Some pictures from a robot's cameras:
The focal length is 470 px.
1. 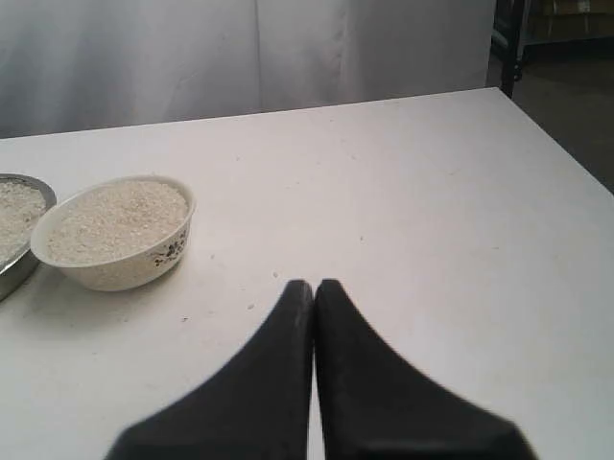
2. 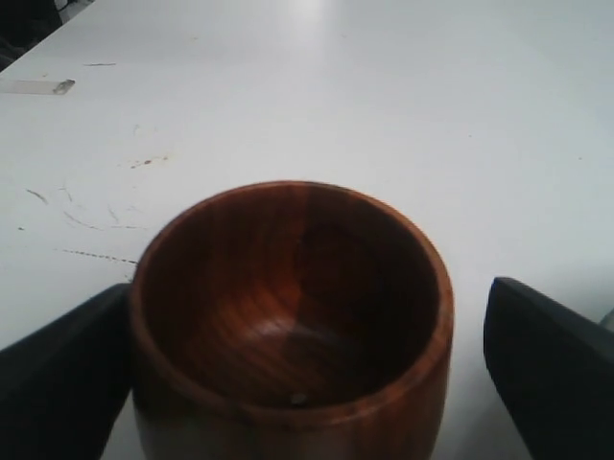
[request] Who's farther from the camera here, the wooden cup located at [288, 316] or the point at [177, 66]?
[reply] the point at [177, 66]
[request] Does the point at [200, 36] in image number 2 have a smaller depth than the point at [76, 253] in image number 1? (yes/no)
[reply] no
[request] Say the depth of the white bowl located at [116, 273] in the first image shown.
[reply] 35 cm
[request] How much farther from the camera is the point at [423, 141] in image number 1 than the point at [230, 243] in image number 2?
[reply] 42 cm
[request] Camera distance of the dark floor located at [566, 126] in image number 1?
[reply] 195 cm
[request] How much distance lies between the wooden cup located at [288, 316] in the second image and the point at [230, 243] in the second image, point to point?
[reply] 3 cm
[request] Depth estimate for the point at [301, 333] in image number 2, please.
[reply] 14 cm
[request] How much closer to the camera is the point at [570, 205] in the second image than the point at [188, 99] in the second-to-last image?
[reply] 60 cm
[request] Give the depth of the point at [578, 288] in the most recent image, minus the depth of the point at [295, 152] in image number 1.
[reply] -34 cm
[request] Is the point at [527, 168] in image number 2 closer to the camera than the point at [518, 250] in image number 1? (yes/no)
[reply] yes
